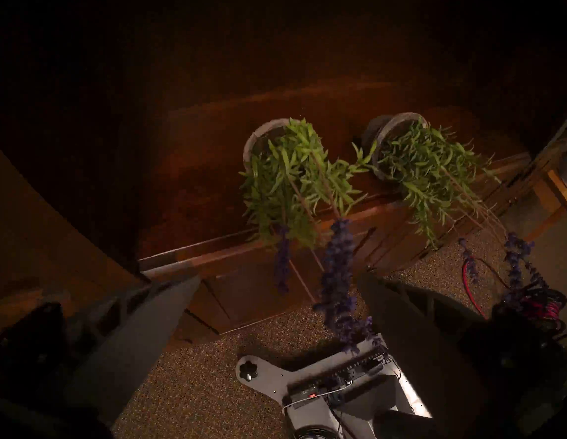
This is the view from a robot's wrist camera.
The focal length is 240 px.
Which sits in front relative to the camera, point [265, 370] or point [303, 175]?
A. point [303, 175]
B. point [265, 370]
Answer:
A.
Which sits in front relative to the camera, point [295, 267] or point [415, 121]?
A. point [415, 121]
B. point [295, 267]
Answer:
A.
Which sits in front relative to the camera, point [119, 344] or point [327, 6]?
A. point [119, 344]
B. point [327, 6]
Answer:
A.
For this image, is point [112, 285] less than 20 in away from the camera?
A. No
B. Yes
Answer:
B.
